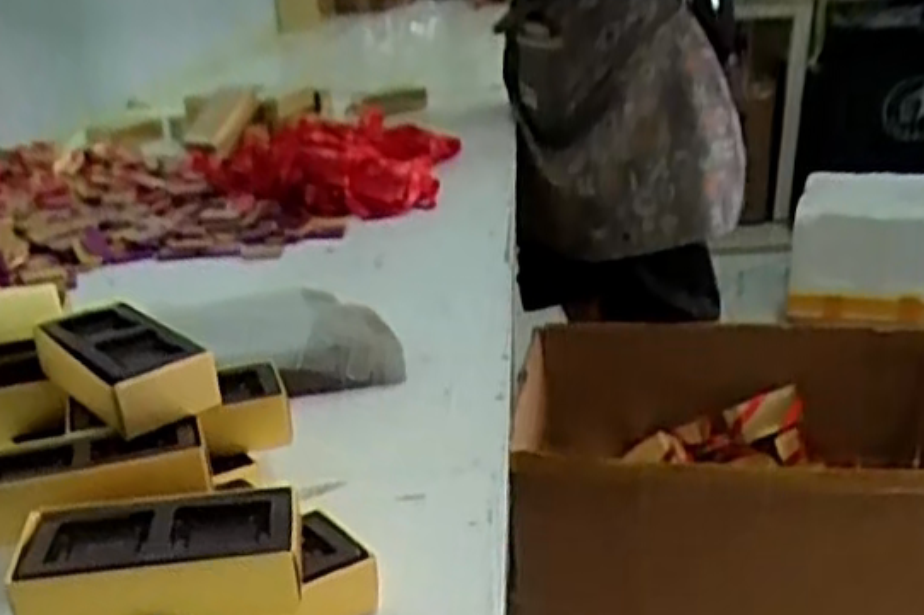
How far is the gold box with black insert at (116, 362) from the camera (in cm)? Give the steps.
Edge pixels: (60, 390), (198, 343)
Physical size ≈ 7.7 cm
Apparent size = sqrt((198 - 60)^2 + (390 - 343)^2) = 146 px
Focal length ≈ 1060 px
Depth = focal length * physical size / apparent size = 1060 * 7.7 / 146 = 55.9 cm
